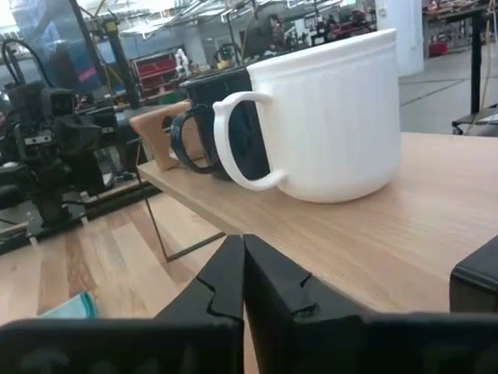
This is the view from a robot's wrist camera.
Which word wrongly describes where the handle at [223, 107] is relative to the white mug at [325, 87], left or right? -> right
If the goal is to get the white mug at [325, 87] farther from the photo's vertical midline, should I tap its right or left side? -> left
